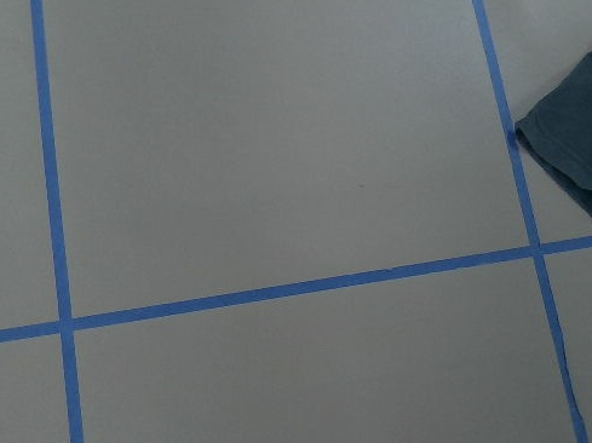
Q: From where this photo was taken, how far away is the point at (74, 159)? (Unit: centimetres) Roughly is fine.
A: 48 centimetres.
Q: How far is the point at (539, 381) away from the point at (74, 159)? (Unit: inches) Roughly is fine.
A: 17 inches.
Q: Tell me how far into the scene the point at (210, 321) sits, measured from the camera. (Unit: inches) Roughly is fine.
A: 18 inches.
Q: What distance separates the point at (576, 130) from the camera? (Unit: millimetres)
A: 517 millimetres.
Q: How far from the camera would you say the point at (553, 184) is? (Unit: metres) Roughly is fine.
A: 0.51 metres.
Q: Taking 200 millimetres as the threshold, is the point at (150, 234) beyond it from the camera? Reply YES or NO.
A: YES.
